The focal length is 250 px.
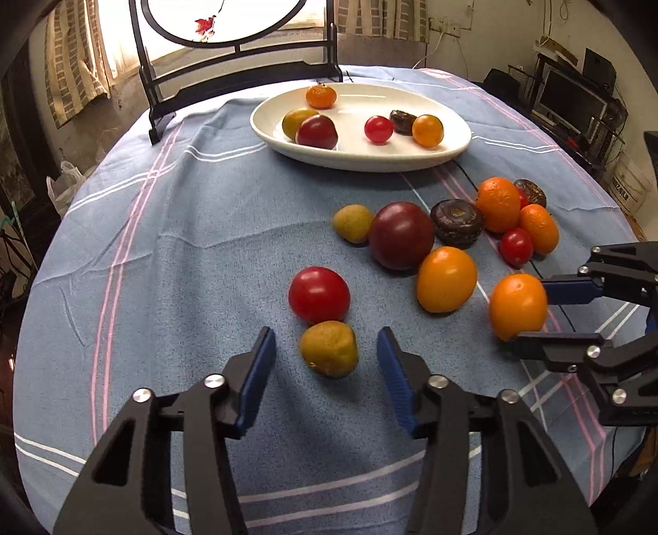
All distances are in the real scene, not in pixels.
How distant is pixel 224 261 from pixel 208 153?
0.173m

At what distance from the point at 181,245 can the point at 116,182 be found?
0.221 metres

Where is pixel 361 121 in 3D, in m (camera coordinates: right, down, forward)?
(0.046, -0.190, 0.280)

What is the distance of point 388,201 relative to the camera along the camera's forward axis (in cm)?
19.7

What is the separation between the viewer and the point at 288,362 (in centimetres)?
12.3

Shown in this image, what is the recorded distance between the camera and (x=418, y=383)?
76 millimetres

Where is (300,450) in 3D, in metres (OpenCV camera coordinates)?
(-0.012, 0.084, 0.096)

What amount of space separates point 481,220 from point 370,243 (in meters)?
0.092

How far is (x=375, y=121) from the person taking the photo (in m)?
0.225

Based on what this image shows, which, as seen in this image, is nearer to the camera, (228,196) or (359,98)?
(228,196)

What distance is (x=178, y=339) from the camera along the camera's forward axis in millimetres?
120

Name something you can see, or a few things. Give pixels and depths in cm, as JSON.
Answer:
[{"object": "black stand", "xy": [238, 78], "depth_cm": 34.0}, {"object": "brown flat fruit", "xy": [457, 222], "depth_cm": 15.8}, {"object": "orange", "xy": [517, 307], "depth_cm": 9.9}, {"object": "white plate", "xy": [452, 152], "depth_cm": 18.3}, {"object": "small yellow-brown fruit", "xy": [327, 349], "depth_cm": 10.5}, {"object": "dark plum", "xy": [401, 235], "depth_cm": 13.2}]

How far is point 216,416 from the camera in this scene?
0.061m

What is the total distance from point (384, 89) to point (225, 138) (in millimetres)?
248

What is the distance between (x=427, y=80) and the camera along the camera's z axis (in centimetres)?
48.6

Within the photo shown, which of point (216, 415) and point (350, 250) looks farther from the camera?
point (350, 250)

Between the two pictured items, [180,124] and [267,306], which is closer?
[267,306]

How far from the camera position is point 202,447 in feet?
0.154
